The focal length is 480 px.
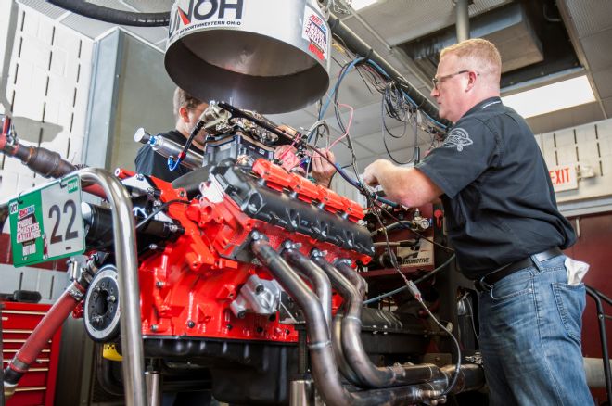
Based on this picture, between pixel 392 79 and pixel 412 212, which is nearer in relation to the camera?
pixel 412 212

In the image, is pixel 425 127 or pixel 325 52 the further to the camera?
pixel 425 127

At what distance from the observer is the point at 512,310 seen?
5.48ft

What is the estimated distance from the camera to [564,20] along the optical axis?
14.3 ft

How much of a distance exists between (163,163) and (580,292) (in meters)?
1.75

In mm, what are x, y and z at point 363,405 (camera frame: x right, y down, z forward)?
(162, 576, 1378)

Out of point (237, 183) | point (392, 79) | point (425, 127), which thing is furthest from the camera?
point (425, 127)

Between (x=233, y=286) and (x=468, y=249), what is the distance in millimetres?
867

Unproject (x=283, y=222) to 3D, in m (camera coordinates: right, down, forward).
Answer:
(-0.07, 0.06, 1.55)

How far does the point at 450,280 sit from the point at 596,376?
41.1 inches

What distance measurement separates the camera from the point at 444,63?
2086 mm

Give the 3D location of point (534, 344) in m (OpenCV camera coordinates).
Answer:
(0.75, 0.46, 1.58)

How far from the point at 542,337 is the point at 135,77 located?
3843 mm

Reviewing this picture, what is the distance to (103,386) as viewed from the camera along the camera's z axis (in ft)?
5.73

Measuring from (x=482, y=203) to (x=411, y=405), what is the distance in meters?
0.74

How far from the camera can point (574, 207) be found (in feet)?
19.7

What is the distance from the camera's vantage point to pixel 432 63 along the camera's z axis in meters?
5.09

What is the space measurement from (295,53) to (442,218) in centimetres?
157

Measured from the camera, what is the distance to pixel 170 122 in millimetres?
4480

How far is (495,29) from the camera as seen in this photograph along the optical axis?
14.7 ft

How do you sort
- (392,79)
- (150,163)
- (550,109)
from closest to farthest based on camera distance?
(150,163)
(392,79)
(550,109)

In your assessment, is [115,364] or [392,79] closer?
[115,364]

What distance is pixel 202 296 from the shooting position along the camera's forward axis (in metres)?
1.48
